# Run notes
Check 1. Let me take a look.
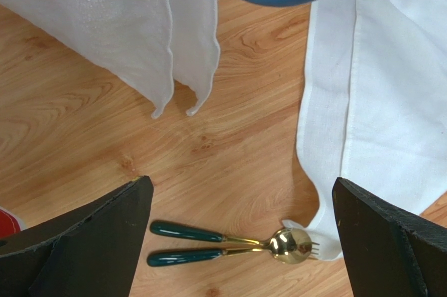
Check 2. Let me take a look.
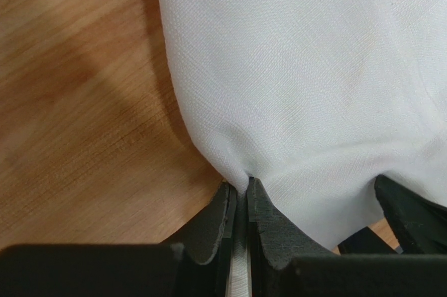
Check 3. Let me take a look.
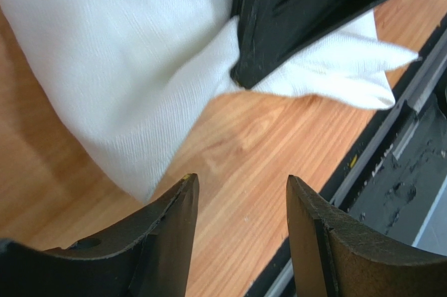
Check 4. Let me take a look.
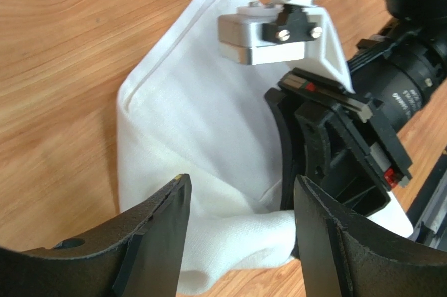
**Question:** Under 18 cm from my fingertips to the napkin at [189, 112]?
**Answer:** yes

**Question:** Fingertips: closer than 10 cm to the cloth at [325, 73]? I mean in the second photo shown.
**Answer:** yes

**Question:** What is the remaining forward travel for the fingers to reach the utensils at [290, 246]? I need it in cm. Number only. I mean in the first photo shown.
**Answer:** 7.3

